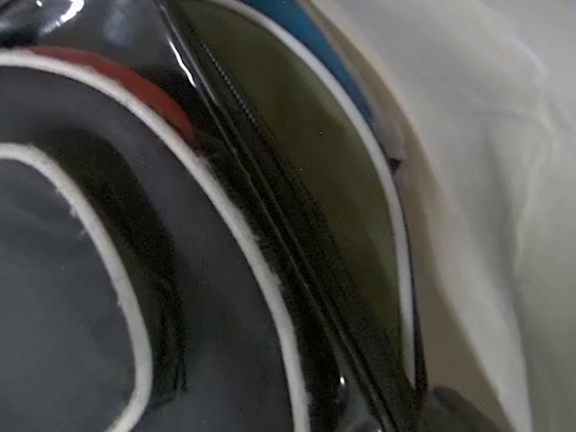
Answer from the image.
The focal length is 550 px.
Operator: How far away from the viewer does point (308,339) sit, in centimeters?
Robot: Around 16.4cm
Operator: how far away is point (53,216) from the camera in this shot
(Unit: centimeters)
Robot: Around 13.9cm
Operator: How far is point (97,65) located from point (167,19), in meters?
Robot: Around 0.024m
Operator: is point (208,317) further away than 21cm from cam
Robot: No
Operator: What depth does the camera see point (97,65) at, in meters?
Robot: Around 0.144m
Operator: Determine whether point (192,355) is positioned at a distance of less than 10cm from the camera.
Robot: No
